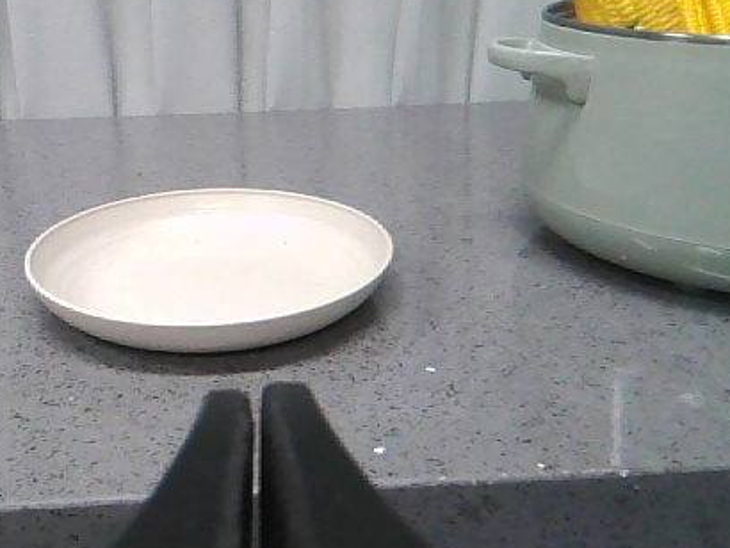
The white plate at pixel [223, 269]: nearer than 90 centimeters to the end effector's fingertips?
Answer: Yes.
